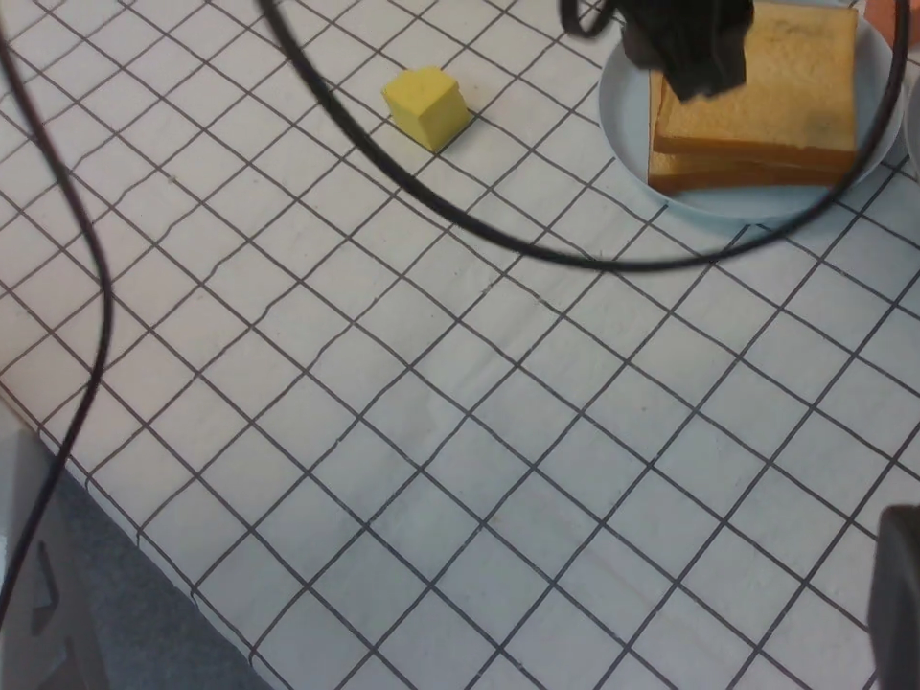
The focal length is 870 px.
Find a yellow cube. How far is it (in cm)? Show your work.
Position in the image: (424, 97)
Opposite edges: (400, 74), (455, 135)
Size in pixels = sqrt((455 - 400)^2 + (135 - 74)^2) = 82 px
Actual size: about 5.1 cm
Depth = focal length * actual size / size in pixels = 870 * 5.1 / 82 = 54.1 cm
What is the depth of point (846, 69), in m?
0.52
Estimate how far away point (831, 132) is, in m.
0.50
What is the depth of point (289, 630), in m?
0.45
